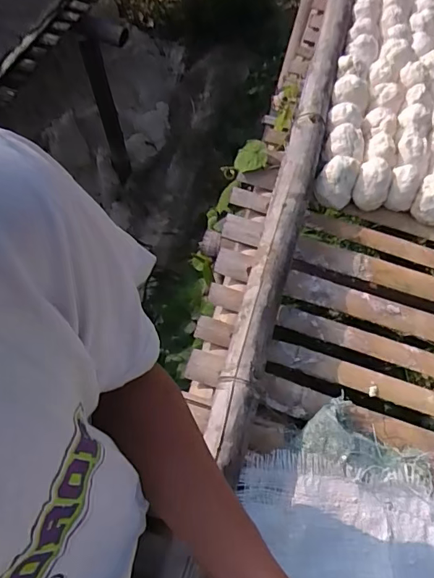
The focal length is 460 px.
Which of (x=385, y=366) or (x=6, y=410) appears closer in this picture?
(x=6, y=410)

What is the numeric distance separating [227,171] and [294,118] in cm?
15.9

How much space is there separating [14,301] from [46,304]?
0.017m

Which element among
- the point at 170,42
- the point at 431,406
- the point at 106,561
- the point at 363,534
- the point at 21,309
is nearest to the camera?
the point at 21,309

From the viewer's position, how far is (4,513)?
22.2 centimetres

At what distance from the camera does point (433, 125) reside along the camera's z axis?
2.868 ft

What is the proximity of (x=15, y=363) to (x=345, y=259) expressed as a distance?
67.2 centimetres

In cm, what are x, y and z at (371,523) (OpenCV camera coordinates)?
(20.3, 30.8, 60.4)

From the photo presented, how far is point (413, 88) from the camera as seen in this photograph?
2.978 feet

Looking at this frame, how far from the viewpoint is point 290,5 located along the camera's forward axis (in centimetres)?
185.2

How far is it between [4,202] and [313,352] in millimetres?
605

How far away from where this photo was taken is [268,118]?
3.076ft

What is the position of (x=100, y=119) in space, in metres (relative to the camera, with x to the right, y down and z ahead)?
(-0.381, -0.554, 1.502)

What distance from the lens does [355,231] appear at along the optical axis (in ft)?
2.741

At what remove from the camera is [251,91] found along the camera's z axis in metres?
1.750

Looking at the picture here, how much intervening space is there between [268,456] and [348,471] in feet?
0.355

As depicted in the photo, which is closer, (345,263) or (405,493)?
(405,493)

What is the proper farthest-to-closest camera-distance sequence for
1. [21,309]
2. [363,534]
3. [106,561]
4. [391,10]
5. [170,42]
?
[170,42]
[391,10]
[363,534]
[106,561]
[21,309]

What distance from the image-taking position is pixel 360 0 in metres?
1.002

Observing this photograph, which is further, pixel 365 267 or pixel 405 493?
pixel 365 267

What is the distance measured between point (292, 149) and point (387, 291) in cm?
29.8

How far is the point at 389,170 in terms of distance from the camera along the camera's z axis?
80.8 centimetres

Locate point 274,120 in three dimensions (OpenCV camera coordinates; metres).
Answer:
(0.117, -0.341, 0.931)
